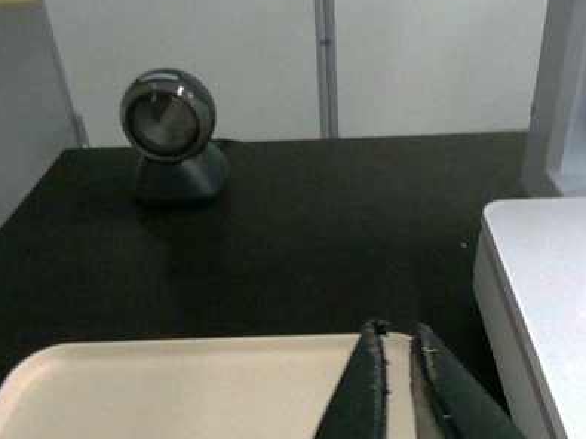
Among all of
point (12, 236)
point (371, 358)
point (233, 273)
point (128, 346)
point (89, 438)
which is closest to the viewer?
point (371, 358)

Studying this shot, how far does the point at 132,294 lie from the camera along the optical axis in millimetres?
525

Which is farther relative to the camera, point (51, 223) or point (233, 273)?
point (51, 223)

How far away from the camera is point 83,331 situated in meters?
0.49

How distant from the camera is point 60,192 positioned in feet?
2.21

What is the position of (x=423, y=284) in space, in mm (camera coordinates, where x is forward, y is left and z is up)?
(499, -111, -54)

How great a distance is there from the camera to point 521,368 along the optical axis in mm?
336

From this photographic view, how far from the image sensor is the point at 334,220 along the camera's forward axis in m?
0.59

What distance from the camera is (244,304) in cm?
50.1

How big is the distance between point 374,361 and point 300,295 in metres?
0.42

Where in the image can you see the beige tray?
[120,429]

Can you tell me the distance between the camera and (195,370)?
0.45m

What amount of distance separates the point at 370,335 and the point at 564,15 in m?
0.46

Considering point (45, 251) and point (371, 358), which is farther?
point (45, 251)

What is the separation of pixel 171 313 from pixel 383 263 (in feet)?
0.61

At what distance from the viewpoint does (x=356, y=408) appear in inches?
3.04

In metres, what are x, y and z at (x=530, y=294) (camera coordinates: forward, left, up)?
(0.350, -0.143, -0.045)
